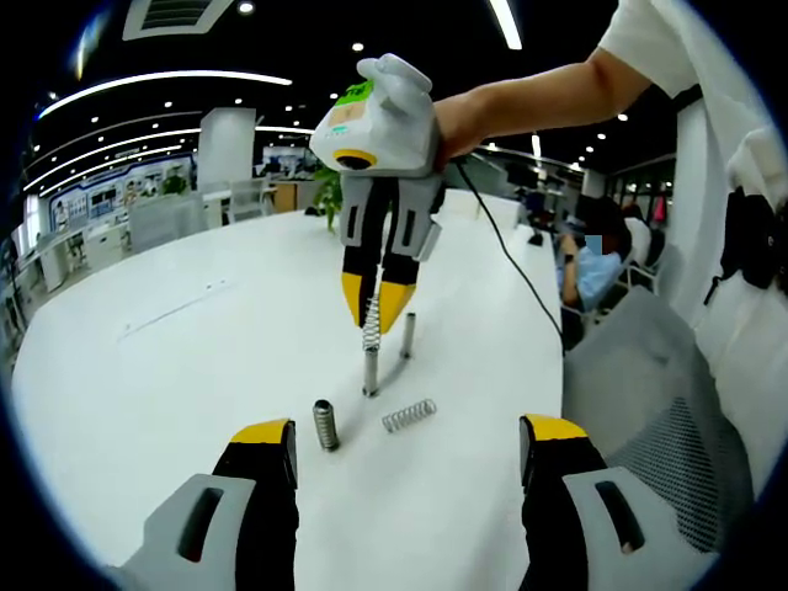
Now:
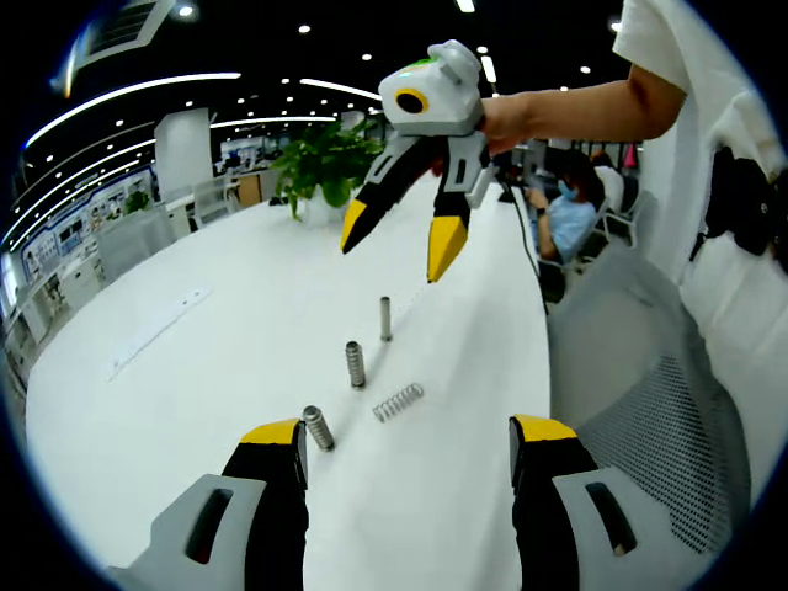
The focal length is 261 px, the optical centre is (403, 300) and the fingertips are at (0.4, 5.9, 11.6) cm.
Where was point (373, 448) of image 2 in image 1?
[379, 456]
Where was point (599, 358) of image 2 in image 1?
[610, 399]
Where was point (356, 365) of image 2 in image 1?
[372, 371]
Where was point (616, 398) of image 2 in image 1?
[626, 438]
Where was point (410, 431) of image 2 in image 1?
[418, 445]
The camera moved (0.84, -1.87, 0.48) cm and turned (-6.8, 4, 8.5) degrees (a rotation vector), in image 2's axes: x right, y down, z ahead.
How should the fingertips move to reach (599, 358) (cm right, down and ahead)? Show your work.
In image 1: (610, 399)
Lens distortion: too large to triangulate
Estimated depth ~ 24.2 cm
Right of the camera ~ 23.4 cm
Down from the camera ~ 7.0 cm
Offset = (right, down, depth) - fingertips = (23.4, 7.0, 24.2) - (0.4, 5.9, 11.6) = (23.0, 1.1, 12.6) cm
Between the fingers? no
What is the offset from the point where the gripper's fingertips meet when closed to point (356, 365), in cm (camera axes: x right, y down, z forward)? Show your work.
In image 1: (372, 371)
Lens distortion: small
Without the rotation = (372, 371) rotated by (6.8, -4, -8.5) degrees = (363, 344)
Parallax in y = 344 - 365 = -21 px
Pixels from centre = 344 - 300 = 44 px
Depth = (focal length * move down - pixels from centre * move ahead) / parallax = (261 * (-1.87) - 44 * 0.48) / (-21) = (-488.07 - 21.12) / (-21) = -509.19 / (-21) = 24.2 cm
Right of the camera ~ -4.5 cm
Down from the camera ~ 6.2 cm
Offset = (right, down, depth) - fingertips = (-4.5, 6.2, 24.2) - (0.4, 5.9, 11.6) = (-4.9, 0.3, 12.6) cm
Between the fingers? no
